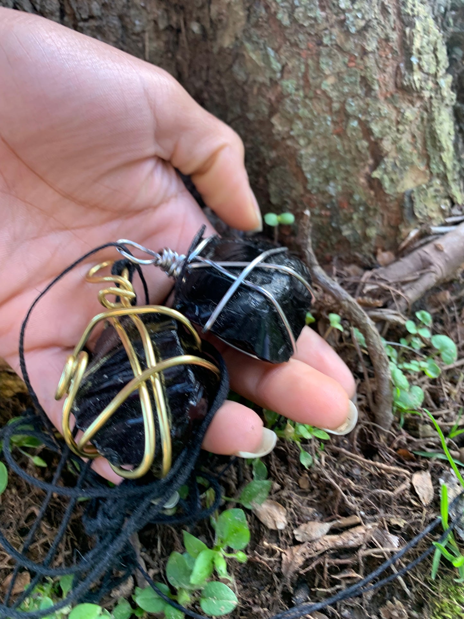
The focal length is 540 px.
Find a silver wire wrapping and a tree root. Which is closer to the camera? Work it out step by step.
Silver wire wrapping: at (237, 281), depth ≈ 16.0 cm
Tree root: at (355, 321), depth ≈ 19.2 cm
Depths: 16.0 < 19.2
Closer to the camera: silver wire wrapping
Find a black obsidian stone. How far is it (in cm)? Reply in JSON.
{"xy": [128, 415], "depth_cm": 14.8}
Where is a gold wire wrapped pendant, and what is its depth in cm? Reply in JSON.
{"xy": [135, 384], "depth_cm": 14.4}
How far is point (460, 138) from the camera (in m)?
0.23
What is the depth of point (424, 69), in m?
0.20
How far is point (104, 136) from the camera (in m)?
0.18
